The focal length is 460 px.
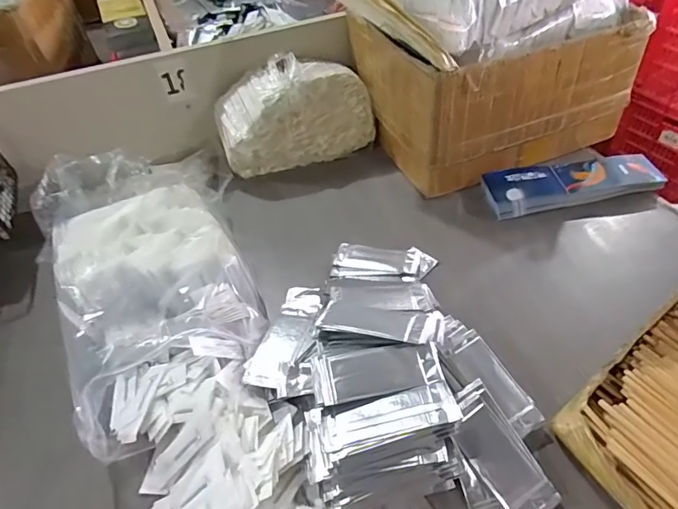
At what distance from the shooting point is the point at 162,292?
1.919 feet

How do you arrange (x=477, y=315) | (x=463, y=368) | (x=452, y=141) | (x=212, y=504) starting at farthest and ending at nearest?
(x=452, y=141) → (x=477, y=315) → (x=463, y=368) → (x=212, y=504)

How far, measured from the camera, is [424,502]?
0.440m

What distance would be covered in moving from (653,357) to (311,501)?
356 millimetres

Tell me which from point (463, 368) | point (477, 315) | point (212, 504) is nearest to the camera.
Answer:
point (212, 504)

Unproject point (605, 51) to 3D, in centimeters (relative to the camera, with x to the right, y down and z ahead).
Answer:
(40.7, -30.9, 67.4)

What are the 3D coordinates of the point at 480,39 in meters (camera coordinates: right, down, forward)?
(0.197, -0.300, 0.630)

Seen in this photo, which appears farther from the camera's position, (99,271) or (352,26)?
(352,26)

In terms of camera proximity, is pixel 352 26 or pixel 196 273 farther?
pixel 352 26

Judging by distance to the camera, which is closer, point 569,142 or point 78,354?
point 78,354

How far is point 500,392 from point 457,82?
0.403 m

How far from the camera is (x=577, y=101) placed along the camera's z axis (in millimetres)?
720

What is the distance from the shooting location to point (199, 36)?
1212mm

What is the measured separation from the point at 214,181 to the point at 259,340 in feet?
1.276

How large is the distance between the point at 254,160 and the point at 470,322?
469 millimetres

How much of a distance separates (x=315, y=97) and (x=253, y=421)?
1.715 feet

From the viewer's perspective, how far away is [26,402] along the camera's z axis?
0.585 meters

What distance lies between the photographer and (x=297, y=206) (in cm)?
78.0

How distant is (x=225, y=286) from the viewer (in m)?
0.549

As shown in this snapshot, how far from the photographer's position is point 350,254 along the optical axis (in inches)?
26.63

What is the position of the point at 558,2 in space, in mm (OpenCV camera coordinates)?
(325, -373, 660)

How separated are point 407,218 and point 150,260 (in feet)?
1.223

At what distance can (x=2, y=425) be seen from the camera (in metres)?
0.571
